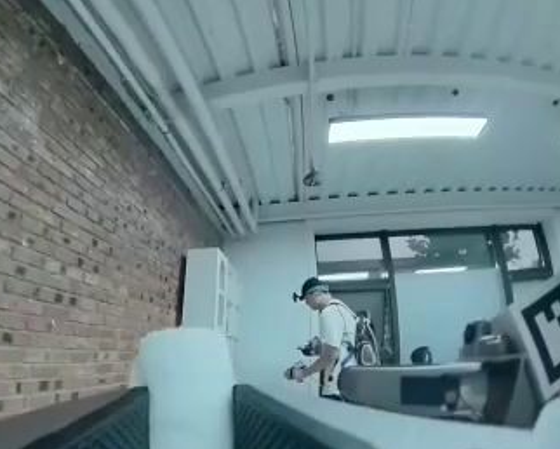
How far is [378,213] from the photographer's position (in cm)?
320.9

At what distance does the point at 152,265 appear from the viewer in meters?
1.474

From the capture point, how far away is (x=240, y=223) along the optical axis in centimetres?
300.8

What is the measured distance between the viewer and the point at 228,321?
82.60 inches

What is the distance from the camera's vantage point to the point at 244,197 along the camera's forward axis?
2466mm

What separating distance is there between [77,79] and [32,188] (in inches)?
25.48

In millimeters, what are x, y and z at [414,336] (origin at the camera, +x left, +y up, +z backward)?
(-1619, -1221, -2962)

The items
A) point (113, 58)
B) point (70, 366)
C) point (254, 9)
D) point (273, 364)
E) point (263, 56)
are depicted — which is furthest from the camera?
point (273, 364)

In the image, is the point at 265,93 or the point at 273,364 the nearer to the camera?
the point at 265,93

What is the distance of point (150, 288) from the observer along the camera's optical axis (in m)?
1.418

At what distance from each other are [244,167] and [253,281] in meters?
1.268

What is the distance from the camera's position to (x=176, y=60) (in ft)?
3.788

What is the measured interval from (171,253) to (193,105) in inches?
40.21

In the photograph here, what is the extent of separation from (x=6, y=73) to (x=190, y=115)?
1.143 meters

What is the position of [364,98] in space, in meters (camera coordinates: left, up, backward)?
(-0.675, 0.941, -2.016)

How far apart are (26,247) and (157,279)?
3.174 ft

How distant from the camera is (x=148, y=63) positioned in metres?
1.136

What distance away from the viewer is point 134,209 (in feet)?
4.407

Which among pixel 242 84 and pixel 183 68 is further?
pixel 242 84

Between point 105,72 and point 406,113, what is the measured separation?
5.995ft

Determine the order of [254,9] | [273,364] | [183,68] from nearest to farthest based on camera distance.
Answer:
[183,68] → [254,9] → [273,364]

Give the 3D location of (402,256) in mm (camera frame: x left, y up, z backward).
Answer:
(-1531, -369, -3364)

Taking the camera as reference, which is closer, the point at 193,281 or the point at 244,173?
the point at 193,281
